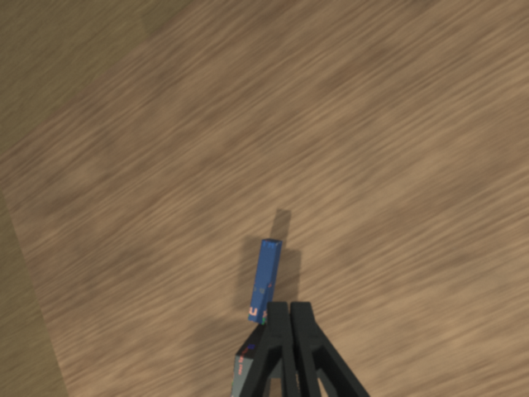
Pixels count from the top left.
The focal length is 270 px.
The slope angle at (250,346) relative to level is 90 deg.
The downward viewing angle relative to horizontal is 75 deg.
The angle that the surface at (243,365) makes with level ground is 0 deg.
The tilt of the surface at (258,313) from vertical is 90 deg.
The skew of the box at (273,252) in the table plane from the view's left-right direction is 80 deg.
